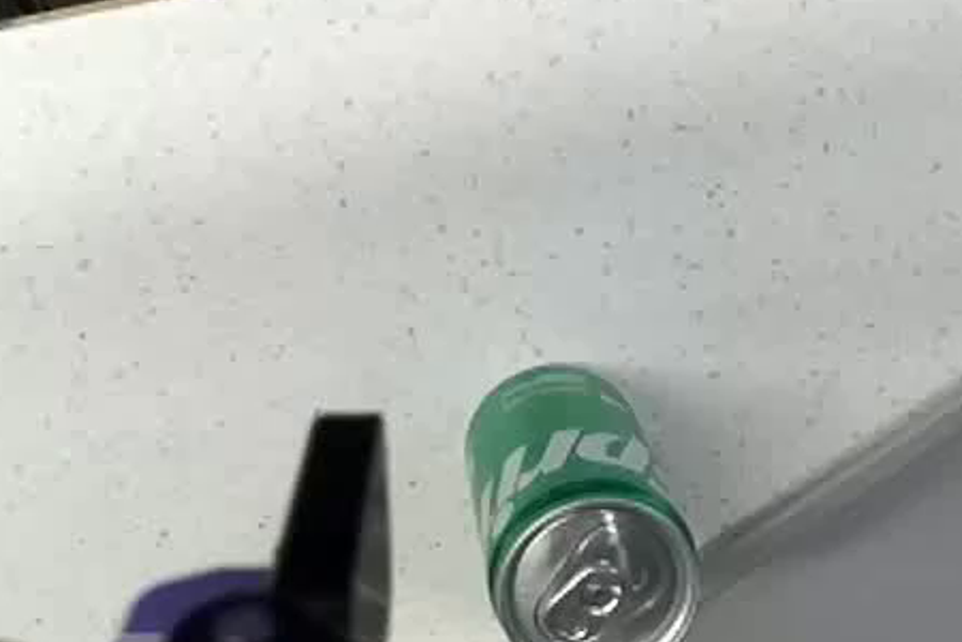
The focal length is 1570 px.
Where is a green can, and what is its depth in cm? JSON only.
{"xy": [573, 501], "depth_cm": 41.9}
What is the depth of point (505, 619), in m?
0.428
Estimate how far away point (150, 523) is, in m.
0.511
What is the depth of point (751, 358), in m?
0.513
